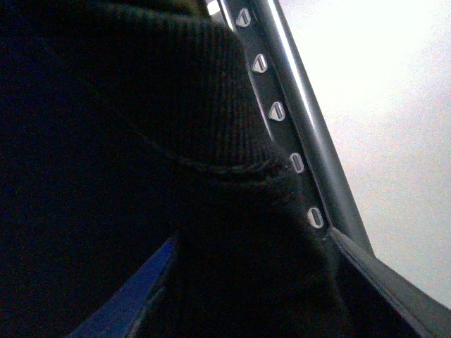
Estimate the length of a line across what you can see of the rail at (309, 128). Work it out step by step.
Actual size ≈ 2.3 cm
Edges: (298, 133), (324, 123)
Size in the image = sqrt((324 - 298)^2 + (133 - 123)^2) = 28 px
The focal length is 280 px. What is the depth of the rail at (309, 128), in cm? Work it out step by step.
Distance from the camera = focal length * actual size / size in the image = 280 * 2.3 / 28 = 23.0 cm
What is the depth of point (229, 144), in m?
0.065
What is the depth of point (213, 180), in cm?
6.6
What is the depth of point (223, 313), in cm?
8.1
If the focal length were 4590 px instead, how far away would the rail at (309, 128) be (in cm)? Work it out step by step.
Distance from the camera = focal length * actual size / size in the image = 4590 * 2.3 / 28 = 377.0 cm
